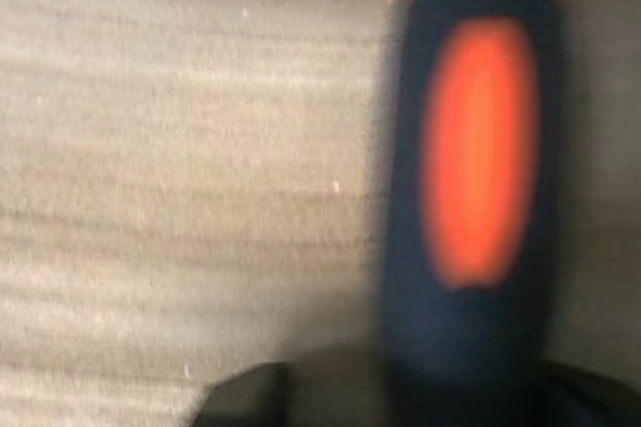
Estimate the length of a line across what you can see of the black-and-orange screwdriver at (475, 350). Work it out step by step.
True size ≈ 1.8 cm
Endpoints: (381, 344), (540, 355)
Size in pixels = √((540 − 381)² + (355 − 344)²) = 159 px
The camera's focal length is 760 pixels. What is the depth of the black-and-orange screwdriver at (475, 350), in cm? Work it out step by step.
Depth = focal length × true size / size in pixels = 760 × 1.8 / 159 = 8.6 cm
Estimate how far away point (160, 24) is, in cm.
11.4
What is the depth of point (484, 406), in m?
0.085
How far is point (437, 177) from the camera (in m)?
0.086
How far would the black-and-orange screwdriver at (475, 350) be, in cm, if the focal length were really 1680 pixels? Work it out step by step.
Depth = focal length × true size / size in pixels = 1680 × 1.8 / 159 = 19.0 cm
